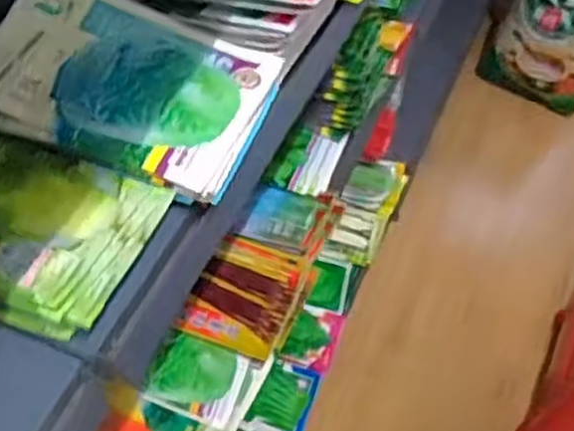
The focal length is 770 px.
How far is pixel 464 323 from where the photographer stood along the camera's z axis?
1.813 m

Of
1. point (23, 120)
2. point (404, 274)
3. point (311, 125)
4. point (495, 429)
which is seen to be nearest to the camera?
point (23, 120)

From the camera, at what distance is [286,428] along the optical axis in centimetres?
123.3

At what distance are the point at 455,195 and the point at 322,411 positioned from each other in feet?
2.327

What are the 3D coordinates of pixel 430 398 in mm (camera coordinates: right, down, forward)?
(304, 391, 1632)

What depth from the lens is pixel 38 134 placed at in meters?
0.510

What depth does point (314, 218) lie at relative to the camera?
963 mm

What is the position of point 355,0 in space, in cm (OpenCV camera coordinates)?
(5.8, -18.5, 69.3)

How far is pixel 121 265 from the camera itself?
453 millimetres

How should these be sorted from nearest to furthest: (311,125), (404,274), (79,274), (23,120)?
(79,274) → (23,120) → (311,125) → (404,274)

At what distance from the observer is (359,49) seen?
105.5cm

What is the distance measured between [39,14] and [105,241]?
0.197m

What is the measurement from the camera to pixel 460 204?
1976 mm

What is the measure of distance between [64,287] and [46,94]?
6.35 inches

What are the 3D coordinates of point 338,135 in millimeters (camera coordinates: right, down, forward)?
(69, -106, 1061)

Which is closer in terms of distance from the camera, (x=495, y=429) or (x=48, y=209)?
(x=48, y=209)

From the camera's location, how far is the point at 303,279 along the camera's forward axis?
0.902 m

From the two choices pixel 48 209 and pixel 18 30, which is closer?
pixel 48 209

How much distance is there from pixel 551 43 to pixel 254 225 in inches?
52.41

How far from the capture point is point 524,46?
6.674 feet

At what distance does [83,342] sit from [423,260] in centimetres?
150.5

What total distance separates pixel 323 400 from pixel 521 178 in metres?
0.842
